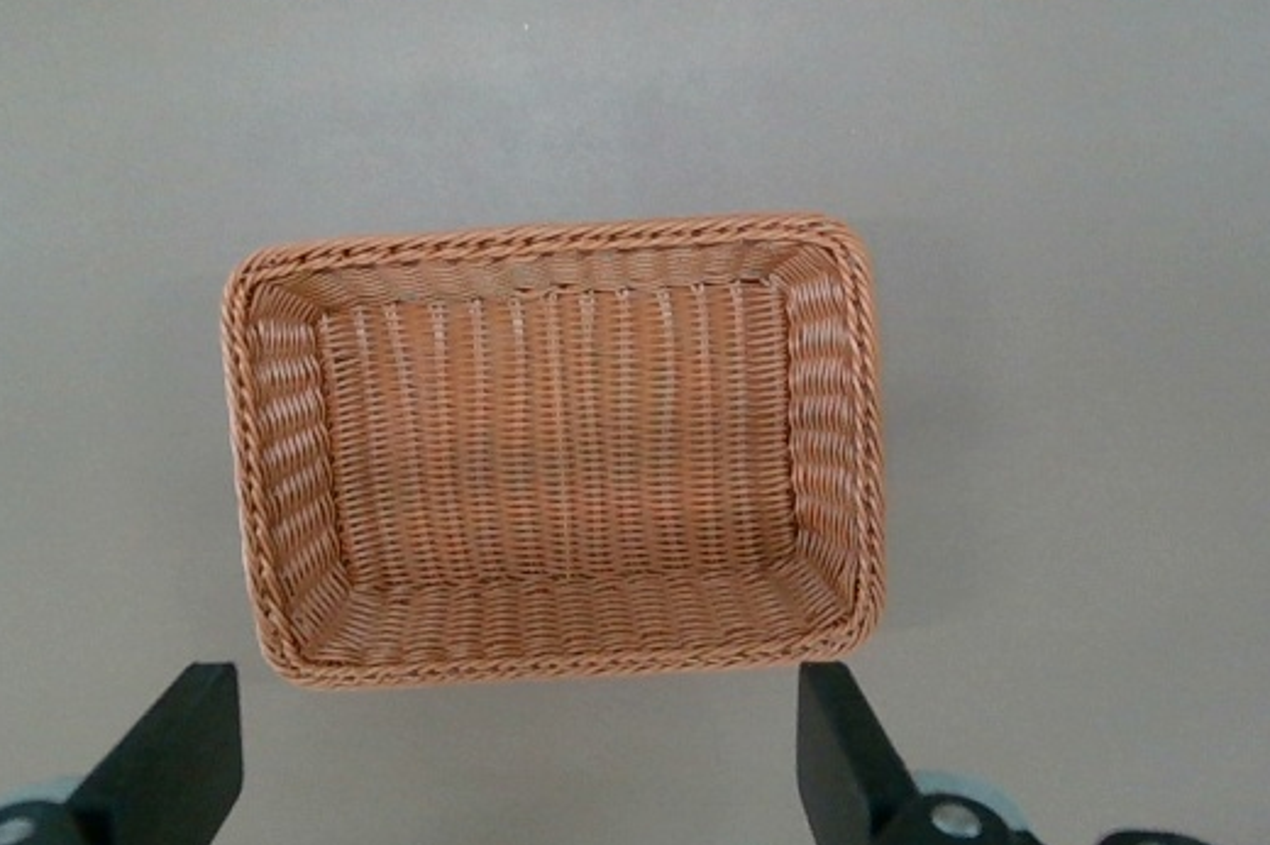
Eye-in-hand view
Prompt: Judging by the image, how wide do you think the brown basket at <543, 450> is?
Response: About 239 millimeters.

